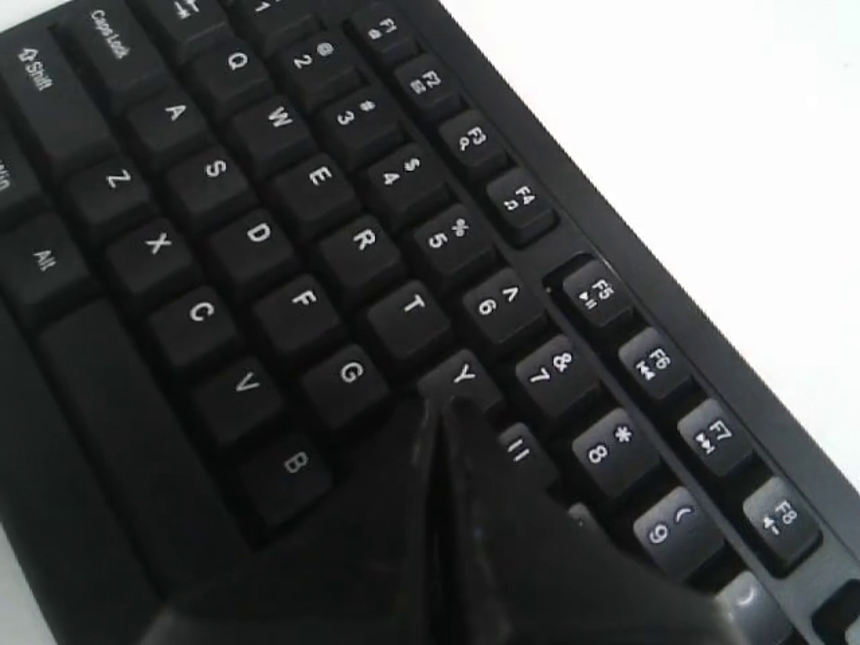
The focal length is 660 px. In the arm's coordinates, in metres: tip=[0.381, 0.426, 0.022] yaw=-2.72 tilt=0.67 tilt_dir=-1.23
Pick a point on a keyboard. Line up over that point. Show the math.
Keyboard: pixel (255, 241)
Going straight down, the gripper lands at: (432, 483)
Error right in the picture ≈ -0.038 m
Error up in the picture ≈ 0.051 m
Picture right, in the arm's axes = (cos(yaw), sin(yaw)) = (cos(-2.72), sin(-2.72)) = (-0.912, -0.409)
Picture up, in the arm's axes = (-sin(yaw), cos(yaw)) = (0.409, -0.912)
Move = error right × picture right + error up × picture up = -0.038 × (-0.912, -0.409) + 0.051 × (0.409, -0.912) = (0.056, -0.031) m
New position = tip + move = (0.381, 0.426) + (0.056, -0.031) = (0.437, 0.395) m
Distance to move = √(0.056² + (-0.031)²) = 0.064 m
Lined up to begin with (within 0.02 m)? 0.064 ≥ 0.02, so no
